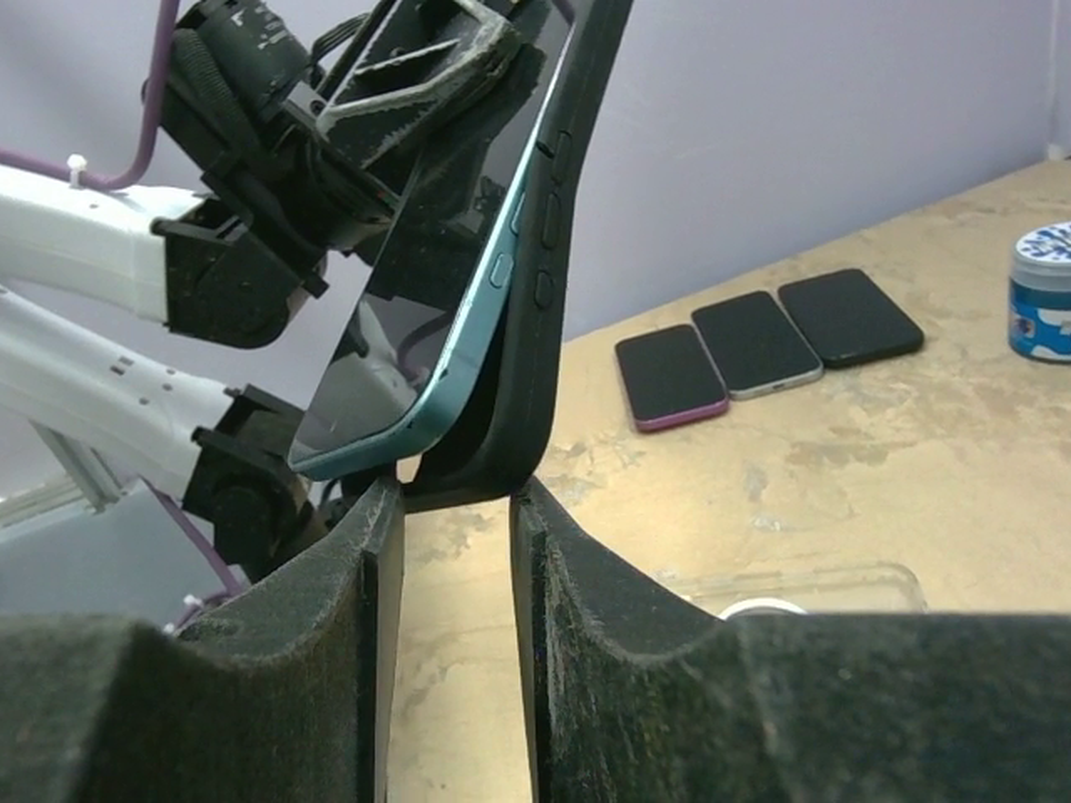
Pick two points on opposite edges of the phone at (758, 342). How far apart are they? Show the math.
Real size ≈ 7.3 cm
Opposite edges: (716, 364), (794, 325)
Size in pixels = √((794 − 716)² + (364 − 325)²) = 87 px
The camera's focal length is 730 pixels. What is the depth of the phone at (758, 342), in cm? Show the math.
Depth = focal length × real size / size in pixels = 730 × 7.3 / 87 = 61.3 cm
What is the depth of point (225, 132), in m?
0.316
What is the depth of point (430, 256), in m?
0.152
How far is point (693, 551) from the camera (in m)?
0.435
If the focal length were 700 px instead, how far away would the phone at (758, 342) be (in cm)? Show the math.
Depth = focal length × real size / size in pixels = 700 × 7.3 / 87 = 58.7 cm
